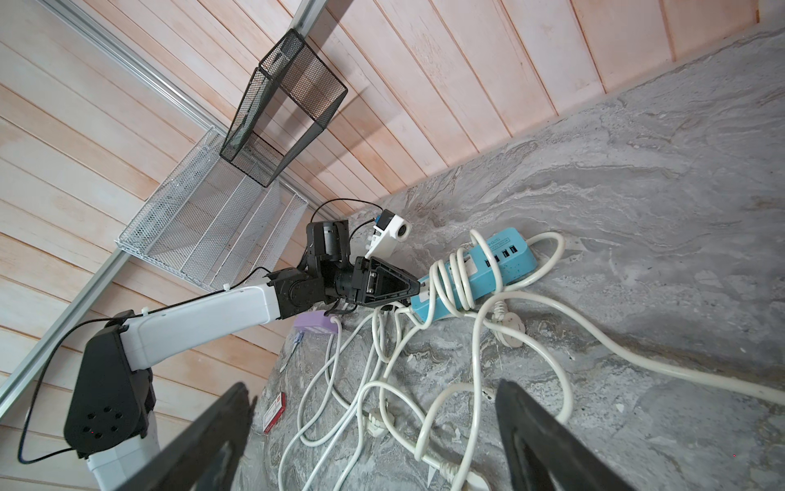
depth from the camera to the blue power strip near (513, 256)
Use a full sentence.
The camera sees the blue power strip near (513, 256) at a depth of 32.7 cm.

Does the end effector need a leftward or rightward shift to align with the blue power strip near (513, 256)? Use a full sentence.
To reach the blue power strip near (513, 256), the hand has to go right.

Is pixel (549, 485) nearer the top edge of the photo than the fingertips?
No.

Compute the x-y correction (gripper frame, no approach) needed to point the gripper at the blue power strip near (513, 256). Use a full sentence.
To center the blue power strip near (513, 256) on the tool axis, the gripper moves 16.1 cm right and 7.2 cm down.

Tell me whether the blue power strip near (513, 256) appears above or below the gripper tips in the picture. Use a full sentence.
The blue power strip near (513, 256) appears above the gripper tips in the picture.

